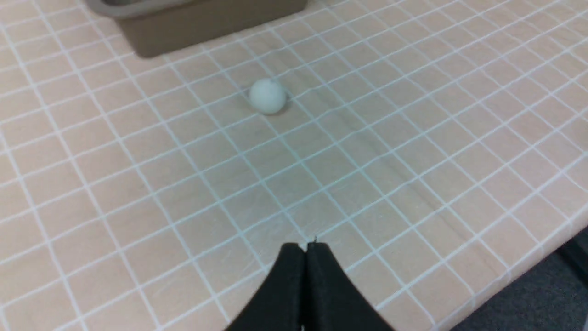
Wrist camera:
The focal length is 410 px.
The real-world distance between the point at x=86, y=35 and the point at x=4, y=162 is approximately 7.5 inches.
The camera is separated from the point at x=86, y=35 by 19.6 inches.
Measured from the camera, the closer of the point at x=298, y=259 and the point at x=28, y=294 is the point at x=298, y=259.
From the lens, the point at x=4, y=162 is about 15.3 inches away.
